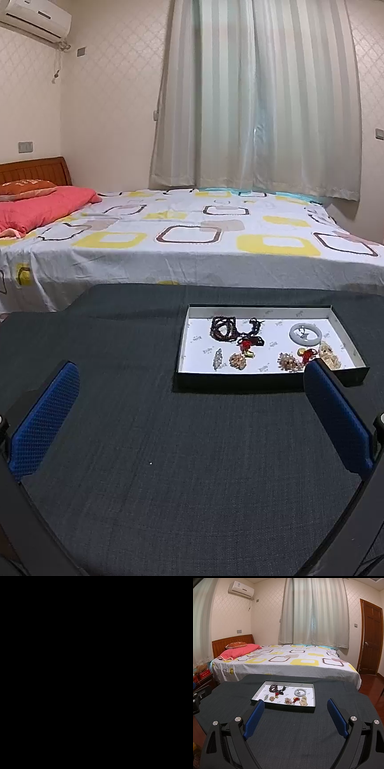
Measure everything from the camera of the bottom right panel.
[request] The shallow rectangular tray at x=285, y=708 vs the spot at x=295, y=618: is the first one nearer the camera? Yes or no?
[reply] Yes.
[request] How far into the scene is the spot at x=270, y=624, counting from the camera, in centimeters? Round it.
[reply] 205 centimeters.
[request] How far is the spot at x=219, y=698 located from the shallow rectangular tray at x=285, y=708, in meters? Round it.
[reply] 0.47 meters.
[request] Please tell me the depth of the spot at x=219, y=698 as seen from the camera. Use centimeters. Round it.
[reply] 47 centimeters.
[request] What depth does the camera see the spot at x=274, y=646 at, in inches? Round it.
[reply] 82 inches.
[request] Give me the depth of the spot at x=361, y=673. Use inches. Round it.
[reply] 71 inches.
